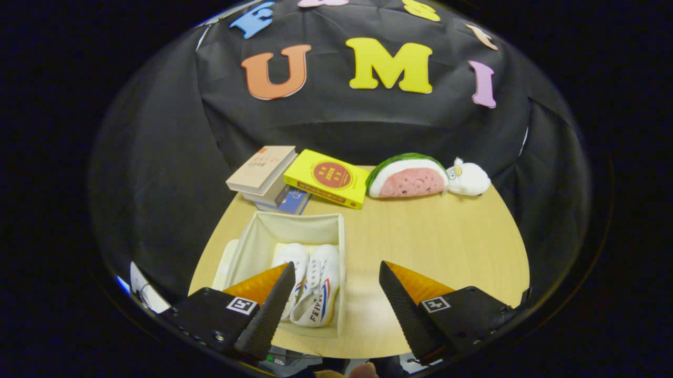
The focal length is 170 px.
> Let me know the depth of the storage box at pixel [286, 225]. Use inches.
13.9
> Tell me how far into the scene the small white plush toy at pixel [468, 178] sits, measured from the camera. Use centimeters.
49.7
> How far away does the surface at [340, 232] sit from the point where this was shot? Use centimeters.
29.3
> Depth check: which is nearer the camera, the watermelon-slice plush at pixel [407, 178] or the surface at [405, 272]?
surface at [405, 272]
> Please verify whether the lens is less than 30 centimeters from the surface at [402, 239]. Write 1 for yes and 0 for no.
0
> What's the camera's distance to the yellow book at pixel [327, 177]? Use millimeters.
553
